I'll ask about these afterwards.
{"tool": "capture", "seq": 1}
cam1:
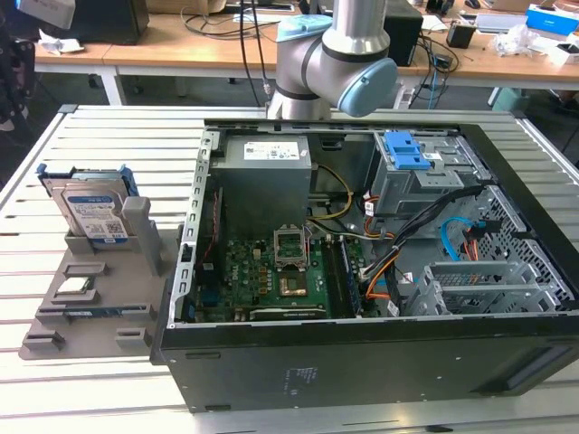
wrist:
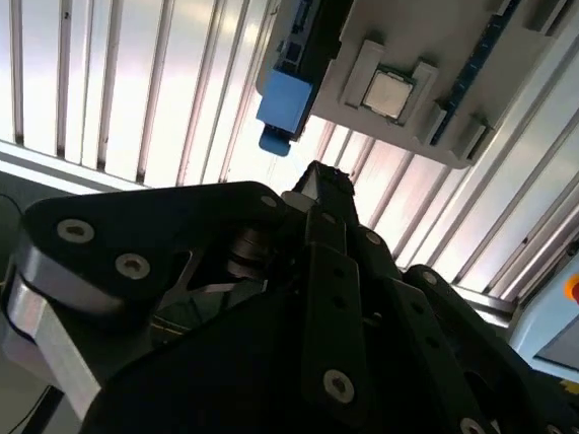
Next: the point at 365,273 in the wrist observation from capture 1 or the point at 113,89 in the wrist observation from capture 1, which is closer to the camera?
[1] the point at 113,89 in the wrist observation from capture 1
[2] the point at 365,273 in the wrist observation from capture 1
[2]

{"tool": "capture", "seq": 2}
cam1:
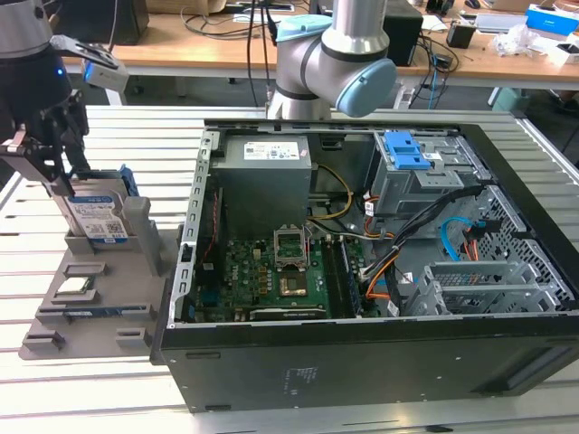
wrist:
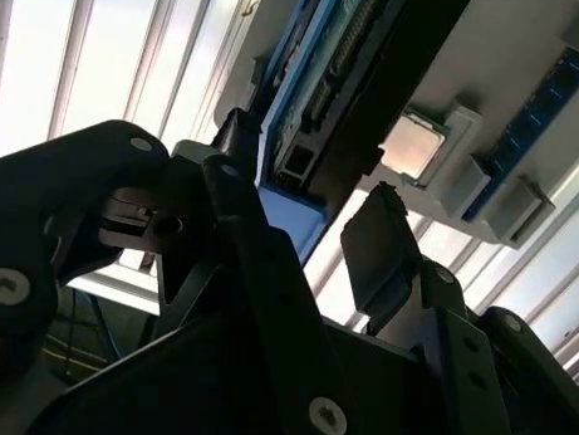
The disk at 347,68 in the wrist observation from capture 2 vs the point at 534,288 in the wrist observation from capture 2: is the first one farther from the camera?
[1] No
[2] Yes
[1]

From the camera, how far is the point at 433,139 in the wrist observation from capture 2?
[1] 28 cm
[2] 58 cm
[1]

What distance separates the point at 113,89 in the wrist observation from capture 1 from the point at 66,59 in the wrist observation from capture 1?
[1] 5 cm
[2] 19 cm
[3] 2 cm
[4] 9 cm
[1]

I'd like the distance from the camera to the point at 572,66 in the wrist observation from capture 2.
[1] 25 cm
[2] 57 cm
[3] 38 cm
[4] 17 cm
[1]

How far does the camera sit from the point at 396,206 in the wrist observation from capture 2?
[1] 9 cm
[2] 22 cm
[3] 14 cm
[3]

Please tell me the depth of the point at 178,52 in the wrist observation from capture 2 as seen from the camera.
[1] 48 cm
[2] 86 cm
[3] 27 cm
[3]

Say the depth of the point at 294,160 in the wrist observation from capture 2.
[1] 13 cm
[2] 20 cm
[1]

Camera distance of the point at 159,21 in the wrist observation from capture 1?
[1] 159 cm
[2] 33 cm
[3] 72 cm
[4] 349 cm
[2]

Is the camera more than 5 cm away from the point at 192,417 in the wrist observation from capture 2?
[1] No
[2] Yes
[2]

